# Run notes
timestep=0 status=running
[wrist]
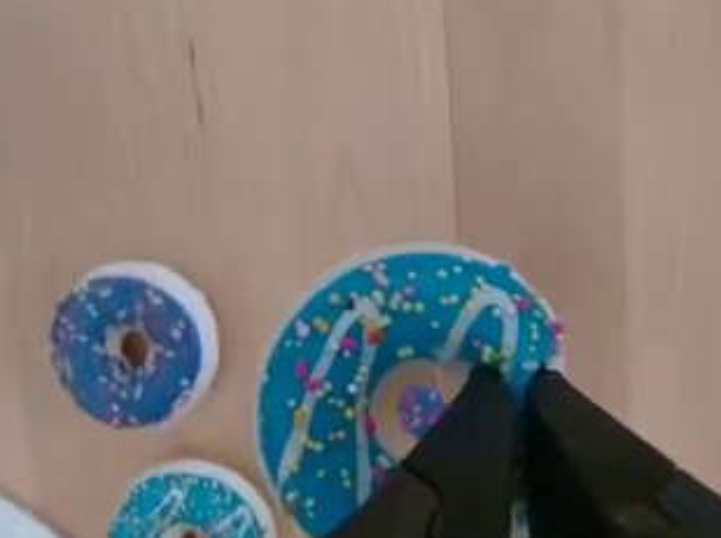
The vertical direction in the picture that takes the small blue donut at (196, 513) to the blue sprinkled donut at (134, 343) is up.
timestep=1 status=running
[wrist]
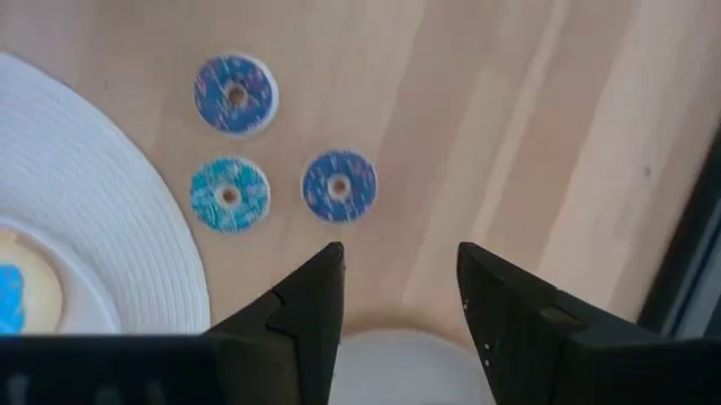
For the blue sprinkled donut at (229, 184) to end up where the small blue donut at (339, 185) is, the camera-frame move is 7 centimeters to the right, 0 centimeters down and 1 centimeter forward.
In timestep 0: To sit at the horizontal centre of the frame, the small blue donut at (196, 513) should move right.
